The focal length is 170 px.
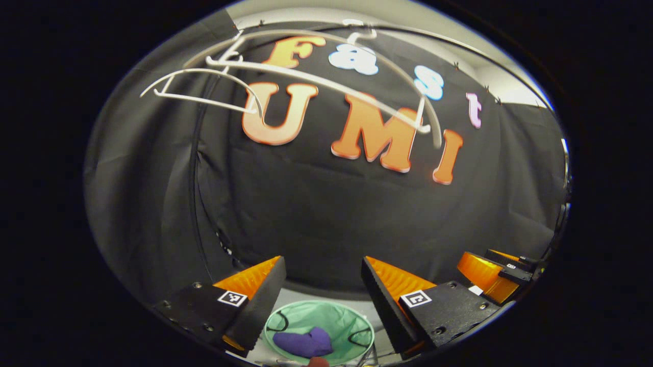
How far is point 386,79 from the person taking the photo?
0.52 m

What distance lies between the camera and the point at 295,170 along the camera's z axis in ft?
2.29

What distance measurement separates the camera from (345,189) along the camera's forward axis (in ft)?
2.35

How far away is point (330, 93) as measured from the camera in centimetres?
55.9

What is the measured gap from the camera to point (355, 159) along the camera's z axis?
670 mm

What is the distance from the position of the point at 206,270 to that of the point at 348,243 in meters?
0.87

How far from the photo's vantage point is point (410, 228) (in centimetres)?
74.0

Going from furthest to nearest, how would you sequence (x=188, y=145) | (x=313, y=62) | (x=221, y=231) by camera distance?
1. (x=221, y=231)
2. (x=188, y=145)
3. (x=313, y=62)

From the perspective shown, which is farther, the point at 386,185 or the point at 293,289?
the point at 293,289

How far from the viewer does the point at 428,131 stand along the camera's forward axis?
592mm

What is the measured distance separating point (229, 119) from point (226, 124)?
0.111 feet

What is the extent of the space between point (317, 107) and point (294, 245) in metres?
0.77

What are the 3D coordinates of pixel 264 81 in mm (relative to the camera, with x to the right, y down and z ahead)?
(-260, -509, 525)

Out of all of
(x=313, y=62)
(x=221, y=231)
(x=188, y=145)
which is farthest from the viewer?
(x=221, y=231)

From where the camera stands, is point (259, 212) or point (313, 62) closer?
point (313, 62)

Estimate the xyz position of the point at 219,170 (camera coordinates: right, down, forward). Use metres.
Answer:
(-0.567, -0.094, 0.736)

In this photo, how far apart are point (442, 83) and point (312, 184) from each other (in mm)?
880

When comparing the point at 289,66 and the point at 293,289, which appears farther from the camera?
the point at 293,289

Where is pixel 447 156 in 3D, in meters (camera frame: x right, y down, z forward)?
(0.583, -0.159, 0.611)

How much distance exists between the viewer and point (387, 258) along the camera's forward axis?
2.623 ft

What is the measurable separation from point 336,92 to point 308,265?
1012 millimetres

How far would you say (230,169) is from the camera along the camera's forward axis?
0.74 meters

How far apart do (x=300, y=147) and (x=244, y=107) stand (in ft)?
1.12
